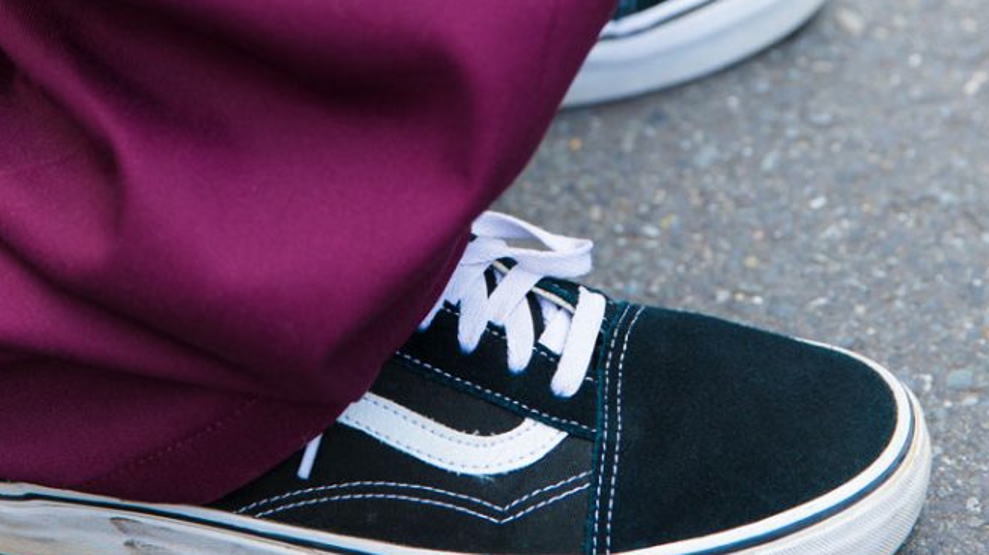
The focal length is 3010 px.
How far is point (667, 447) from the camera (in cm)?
84.2
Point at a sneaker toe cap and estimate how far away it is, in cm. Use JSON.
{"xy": [729, 426], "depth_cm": 84.8}
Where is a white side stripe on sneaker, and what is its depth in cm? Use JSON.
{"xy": [452, 441], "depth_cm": 83.8}
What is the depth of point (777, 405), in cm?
85.5
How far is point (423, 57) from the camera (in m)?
0.757
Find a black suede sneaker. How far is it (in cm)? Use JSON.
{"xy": [527, 480], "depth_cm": 83.6}
